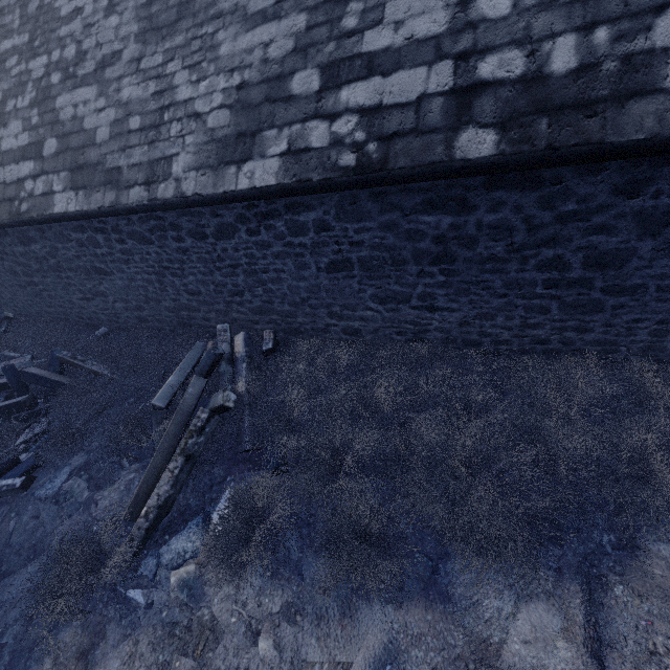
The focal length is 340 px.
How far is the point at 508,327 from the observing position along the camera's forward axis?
13.9 ft

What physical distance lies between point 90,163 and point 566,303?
6.57 metres

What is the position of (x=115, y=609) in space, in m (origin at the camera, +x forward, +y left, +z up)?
(3.57, 2.34, -2.93)

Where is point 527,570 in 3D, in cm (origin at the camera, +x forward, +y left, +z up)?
(296, -170, -207)

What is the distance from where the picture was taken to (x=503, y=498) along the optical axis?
3.30 meters

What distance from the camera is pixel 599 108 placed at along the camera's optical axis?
2549 mm

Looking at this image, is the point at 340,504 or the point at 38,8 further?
the point at 38,8

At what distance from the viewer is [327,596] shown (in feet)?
10.7

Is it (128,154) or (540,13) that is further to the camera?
(128,154)

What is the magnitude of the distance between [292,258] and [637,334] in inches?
164

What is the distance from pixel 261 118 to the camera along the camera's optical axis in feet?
12.3

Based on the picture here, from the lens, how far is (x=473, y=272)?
3.84 metres

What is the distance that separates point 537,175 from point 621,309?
182 cm

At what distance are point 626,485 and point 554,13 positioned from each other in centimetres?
409

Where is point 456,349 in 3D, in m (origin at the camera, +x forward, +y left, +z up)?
(4.48, -1.63, -0.19)

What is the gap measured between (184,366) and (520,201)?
5211 mm

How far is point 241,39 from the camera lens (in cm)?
392

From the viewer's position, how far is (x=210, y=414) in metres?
4.47

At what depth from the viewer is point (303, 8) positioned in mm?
3605

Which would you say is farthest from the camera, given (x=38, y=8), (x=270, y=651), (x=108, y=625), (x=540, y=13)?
(x=38, y=8)

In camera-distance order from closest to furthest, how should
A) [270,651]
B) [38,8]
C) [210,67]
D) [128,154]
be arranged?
[270,651]
[210,67]
[128,154]
[38,8]

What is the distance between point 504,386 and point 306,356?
2.81 m
